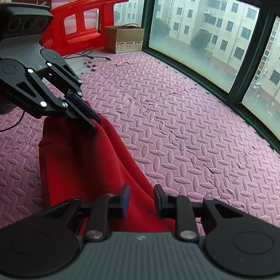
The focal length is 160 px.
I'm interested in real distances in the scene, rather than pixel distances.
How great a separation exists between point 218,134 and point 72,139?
0.345 meters

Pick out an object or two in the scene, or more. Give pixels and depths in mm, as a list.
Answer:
- red cloth [89, 172]: 177 mm
- pink mat [184, 133]: 367 mm

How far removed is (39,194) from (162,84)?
0.477 metres

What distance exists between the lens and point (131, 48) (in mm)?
770

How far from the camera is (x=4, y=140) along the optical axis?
28.8cm

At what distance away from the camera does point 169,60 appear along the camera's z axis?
702 mm

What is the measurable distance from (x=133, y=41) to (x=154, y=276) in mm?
913

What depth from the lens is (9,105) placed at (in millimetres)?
167

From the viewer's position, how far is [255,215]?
234 mm

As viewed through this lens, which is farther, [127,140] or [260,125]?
[260,125]

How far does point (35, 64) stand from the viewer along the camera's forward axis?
0.151 metres

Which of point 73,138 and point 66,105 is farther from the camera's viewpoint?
point 73,138

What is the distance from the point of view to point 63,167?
0.183 m

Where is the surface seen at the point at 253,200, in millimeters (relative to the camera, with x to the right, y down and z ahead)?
(239, 124, 257)

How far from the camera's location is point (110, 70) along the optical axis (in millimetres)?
564

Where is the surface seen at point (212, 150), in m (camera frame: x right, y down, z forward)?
(0.167, 0.022, 0.341)

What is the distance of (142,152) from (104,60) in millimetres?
521

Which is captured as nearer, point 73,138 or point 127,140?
point 73,138
